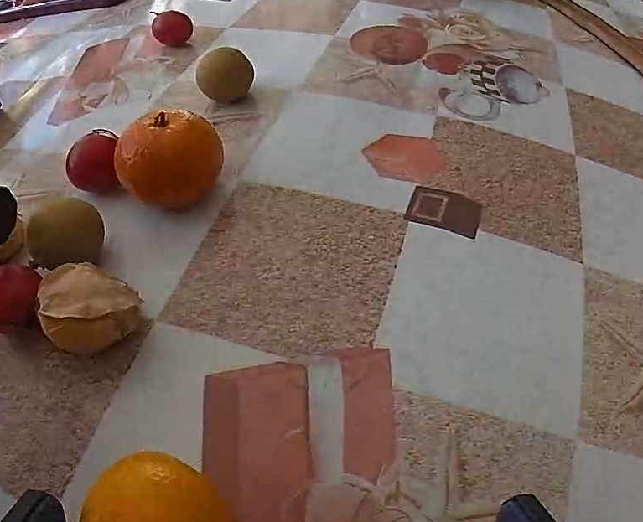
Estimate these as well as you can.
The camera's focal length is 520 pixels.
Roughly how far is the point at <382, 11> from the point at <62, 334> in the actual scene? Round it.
27 cm
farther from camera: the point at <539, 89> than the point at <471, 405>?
Yes
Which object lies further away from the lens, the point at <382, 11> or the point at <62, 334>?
The point at <382, 11>
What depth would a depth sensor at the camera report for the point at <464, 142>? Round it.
21 cm
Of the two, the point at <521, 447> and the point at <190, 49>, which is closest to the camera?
The point at <521, 447>
